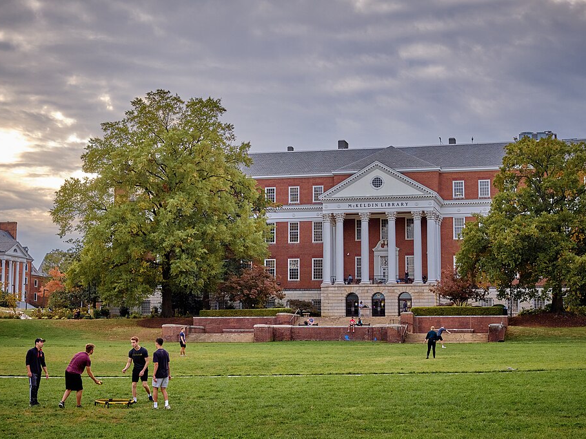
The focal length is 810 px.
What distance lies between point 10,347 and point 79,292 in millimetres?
35683

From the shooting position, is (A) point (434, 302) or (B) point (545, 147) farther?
(A) point (434, 302)

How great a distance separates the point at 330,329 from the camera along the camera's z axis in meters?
50.6

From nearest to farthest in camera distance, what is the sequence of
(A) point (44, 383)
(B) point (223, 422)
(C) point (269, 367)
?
(B) point (223, 422) < (A) point (44, 383) < (C) point (269, 367)

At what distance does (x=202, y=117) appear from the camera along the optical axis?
61.9 meters

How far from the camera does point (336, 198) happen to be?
75066 millimetres

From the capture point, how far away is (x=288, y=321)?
189ft

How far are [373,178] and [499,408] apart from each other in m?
53.4

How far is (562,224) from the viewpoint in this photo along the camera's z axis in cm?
5386

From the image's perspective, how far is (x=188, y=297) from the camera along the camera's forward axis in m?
69.7

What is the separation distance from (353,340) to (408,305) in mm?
23756

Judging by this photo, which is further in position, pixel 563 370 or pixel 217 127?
pixel 217 127

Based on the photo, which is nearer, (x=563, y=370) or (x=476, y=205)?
(x=563, y=370)

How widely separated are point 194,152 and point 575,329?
29302mm

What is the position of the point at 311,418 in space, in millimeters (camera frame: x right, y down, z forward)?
(481, 5213, 21157)

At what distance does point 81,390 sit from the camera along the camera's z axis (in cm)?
2145

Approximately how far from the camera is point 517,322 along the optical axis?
55387mm

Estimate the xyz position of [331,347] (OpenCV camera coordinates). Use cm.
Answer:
(207, 688, 4356)

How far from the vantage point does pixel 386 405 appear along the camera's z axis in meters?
22.5

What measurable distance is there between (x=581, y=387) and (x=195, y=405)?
1143cm

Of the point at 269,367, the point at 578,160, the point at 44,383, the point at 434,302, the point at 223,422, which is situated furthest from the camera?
the point at 434,302

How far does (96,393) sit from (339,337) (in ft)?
89.6

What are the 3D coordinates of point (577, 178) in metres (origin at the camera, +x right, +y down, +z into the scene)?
(19.33, -2.80, 54.92)
